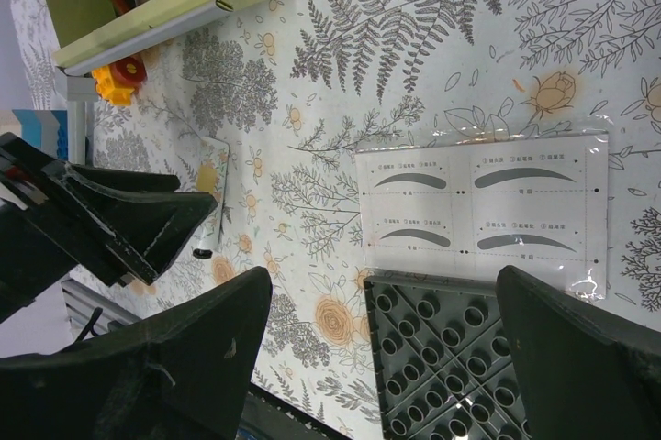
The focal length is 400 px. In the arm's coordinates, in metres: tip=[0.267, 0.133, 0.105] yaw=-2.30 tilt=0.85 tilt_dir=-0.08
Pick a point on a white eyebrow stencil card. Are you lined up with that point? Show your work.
White eyebrow stencil card: at (475, 208)
Going straight down, the gripper lands at: (484, 223)
Offset right in the image ~ -0.007 m
Offset up in the image ~ 0.007 m
Image right, in the arm's axes = (cos(yaw), sin(yaw)) = (cos(-2.30), sin(-2.30)) = (-0.666, -0.746)
Image up, in the arm's axes = (-sin(yaw), cos(yaw)) = (0.746, -0.666)
Move = offset right * image right + offset up * image up = -0.007 * (-0.666, -0.746) + 0.007 * (0.746, -0.666) = (0.010, 0.001) m
Target = tip + move = (0.267, 0.133) + (0.010, 0.001) = (0.277, 0.134) m
Length of the move = sqrt(0.010**2 + 0.001**2) = 0.010 m
Lined up (within 0.02 m)? 0.010 < 0.02, so yes
